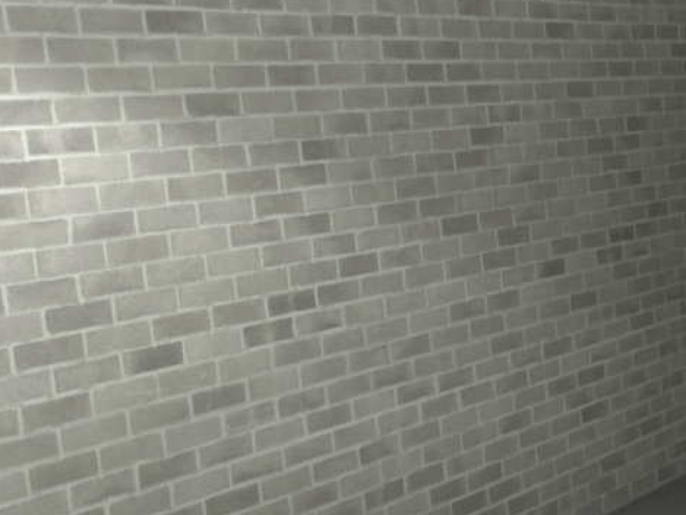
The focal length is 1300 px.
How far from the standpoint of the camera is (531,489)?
571cm

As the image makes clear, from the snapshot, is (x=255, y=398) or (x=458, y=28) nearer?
(x=255, y=398)

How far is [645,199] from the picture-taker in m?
6.65

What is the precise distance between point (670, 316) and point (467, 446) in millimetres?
1916

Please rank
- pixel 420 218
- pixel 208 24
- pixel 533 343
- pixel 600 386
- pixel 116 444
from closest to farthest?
pixel 116 444, pixel 208 24, pixel 420 218, pixel 533 343, pixel 600 386

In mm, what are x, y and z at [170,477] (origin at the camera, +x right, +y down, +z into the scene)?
(-545, 698, 4052)

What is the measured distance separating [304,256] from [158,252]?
71 cm

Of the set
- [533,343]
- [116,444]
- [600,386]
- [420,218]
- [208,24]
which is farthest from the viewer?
[600,386]

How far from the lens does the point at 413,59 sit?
519 centimetres

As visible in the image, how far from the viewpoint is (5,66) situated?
3657mm

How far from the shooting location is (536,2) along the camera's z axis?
19.5 ft

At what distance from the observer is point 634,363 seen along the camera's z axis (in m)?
6.48

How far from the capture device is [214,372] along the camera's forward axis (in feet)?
13.9

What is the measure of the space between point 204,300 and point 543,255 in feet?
6.99

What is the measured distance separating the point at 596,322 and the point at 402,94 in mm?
1716

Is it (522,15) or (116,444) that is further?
(522,15)

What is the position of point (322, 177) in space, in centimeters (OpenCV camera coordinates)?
(-8, -29, 472)

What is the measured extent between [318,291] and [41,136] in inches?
51.4

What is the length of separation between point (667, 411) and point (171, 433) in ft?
11.3

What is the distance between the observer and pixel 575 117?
6151 millimetres

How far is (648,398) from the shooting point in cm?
658

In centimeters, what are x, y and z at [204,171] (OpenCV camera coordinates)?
(-46, -28, 426)
